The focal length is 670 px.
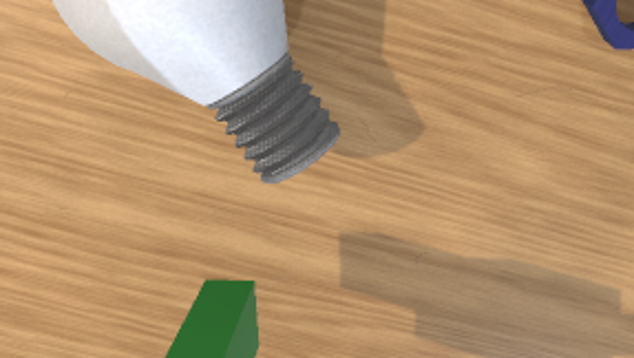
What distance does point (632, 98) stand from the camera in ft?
0.41

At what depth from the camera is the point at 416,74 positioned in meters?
0.13

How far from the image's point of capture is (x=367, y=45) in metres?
0.13

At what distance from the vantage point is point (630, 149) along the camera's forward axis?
0.423ft

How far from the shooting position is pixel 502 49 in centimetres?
12.4
